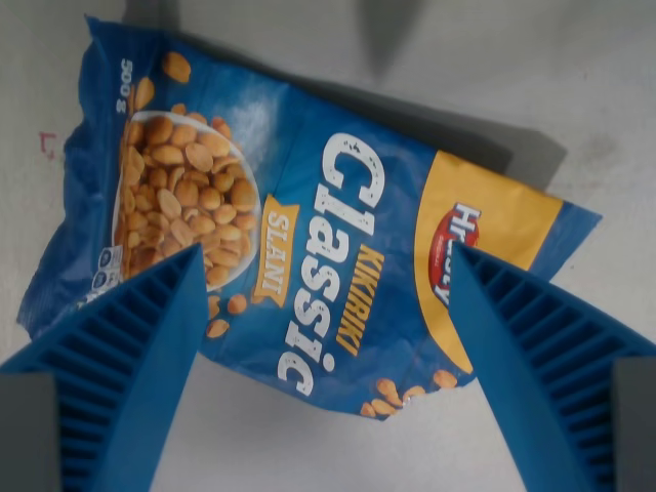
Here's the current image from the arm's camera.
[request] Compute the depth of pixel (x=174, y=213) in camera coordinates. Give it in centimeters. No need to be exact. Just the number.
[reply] 28
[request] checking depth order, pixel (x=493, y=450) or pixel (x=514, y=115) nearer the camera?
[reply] pixel (x=514, y=115)
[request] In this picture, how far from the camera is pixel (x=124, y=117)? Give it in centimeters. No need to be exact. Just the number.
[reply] 25
